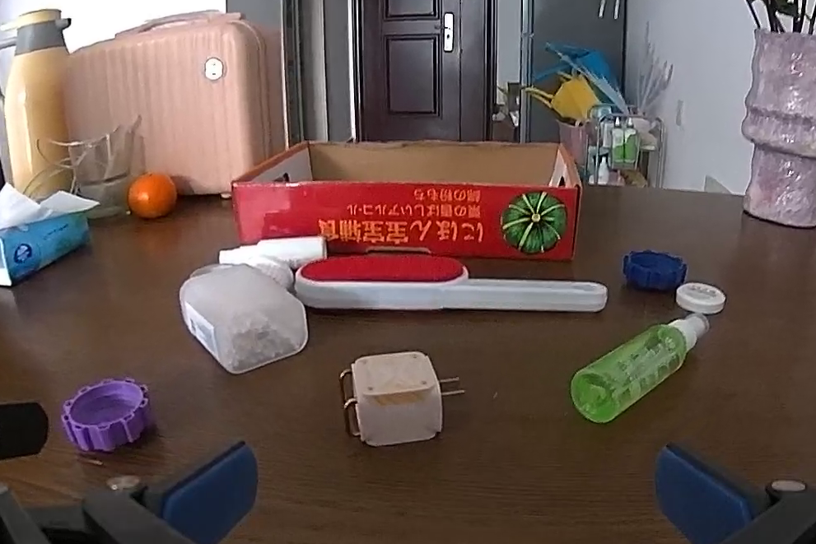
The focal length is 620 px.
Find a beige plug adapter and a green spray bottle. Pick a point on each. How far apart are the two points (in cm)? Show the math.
Beige plug adapter: pixel (394, 395), depth ≈ 30.0 cm
Green spray bottle: pixel (634, 370), depth ≈ 33.0 cm
Difference in the image plane ≈ 12.9 cm
Depth difference = 33.0 - 30.0 = 3.0 cm
Straight-line distance = √(difference in the image plane² + depth difference²) = √(12.9² + 3.0²) = 13.2 cm
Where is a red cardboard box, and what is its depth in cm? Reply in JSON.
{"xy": [407, 219], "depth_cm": 54.8}
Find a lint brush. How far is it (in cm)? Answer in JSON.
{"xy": [447, 284], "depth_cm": 44.2}
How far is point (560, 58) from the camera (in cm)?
281.8
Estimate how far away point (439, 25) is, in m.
4.579
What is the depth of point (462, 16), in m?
4.535
